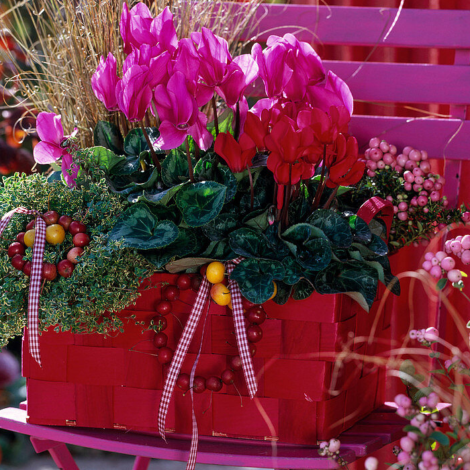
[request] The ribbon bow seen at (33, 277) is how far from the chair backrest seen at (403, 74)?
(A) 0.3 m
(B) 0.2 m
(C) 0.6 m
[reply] (C) 0.6 m
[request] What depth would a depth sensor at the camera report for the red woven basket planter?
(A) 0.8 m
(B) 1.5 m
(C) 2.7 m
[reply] (B) 1.5 m
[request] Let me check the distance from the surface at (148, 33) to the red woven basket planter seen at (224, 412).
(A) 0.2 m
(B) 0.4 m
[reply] (B) 0.4 m
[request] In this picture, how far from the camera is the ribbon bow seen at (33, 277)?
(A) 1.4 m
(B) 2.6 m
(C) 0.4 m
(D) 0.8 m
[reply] (A) 1.4 m
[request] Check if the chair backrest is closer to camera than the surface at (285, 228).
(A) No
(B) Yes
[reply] (A) No
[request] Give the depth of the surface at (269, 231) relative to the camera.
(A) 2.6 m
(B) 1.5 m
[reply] (B) 1.5 m
